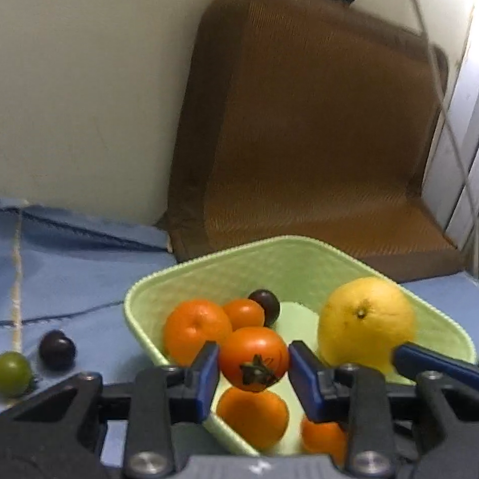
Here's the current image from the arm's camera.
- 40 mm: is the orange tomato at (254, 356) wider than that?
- nope
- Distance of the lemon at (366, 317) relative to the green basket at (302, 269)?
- They're about 96 mm apart.
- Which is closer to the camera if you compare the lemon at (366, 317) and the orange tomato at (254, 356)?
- Looks like the orange tomato.
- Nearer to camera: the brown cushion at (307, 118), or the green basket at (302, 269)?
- The green basket is closer to the camera.
